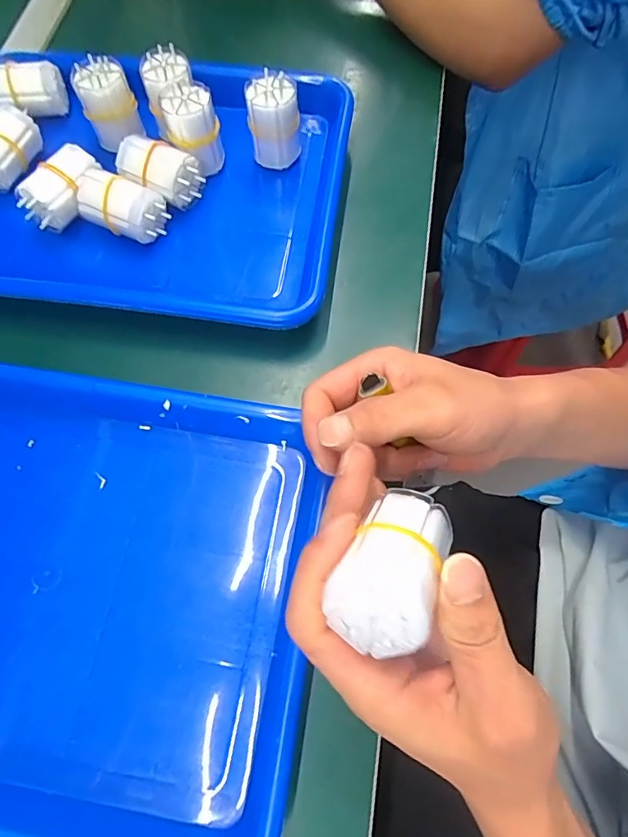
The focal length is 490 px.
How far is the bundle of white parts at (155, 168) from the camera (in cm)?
38.1
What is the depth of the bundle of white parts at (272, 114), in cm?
38.9
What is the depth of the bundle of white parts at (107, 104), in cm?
39.3
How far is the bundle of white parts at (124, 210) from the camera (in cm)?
37.7
